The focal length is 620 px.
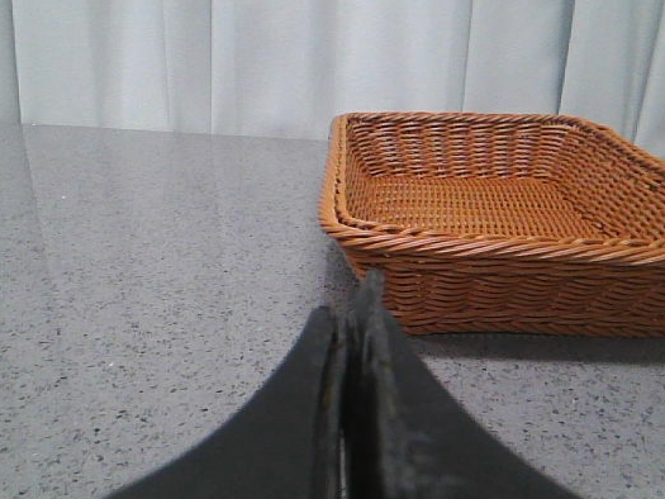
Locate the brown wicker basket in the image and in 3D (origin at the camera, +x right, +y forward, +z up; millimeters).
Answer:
[547,267], at (100, 288, -9)

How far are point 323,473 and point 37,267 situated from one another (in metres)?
0.387

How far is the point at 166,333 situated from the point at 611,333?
0.236 metres

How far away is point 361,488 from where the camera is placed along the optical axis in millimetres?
85

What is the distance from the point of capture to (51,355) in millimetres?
314

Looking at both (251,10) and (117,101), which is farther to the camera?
(117,101)

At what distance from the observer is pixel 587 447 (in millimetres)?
256

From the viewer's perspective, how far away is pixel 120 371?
301mm

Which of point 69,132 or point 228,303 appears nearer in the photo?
point 228,303

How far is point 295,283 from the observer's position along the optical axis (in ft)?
1.289

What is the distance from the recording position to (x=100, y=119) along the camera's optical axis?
80.7cm

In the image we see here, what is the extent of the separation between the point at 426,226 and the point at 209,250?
0.524 feet

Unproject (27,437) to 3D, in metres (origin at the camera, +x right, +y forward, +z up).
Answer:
(-0.121, 0.258, -0.074)

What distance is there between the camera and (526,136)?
0.583m

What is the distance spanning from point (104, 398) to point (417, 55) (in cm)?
57.6

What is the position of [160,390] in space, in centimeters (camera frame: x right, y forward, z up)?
(-7.7, 28.8, -6.3)

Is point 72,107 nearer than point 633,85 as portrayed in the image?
No

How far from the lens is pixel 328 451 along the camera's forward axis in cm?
7.8
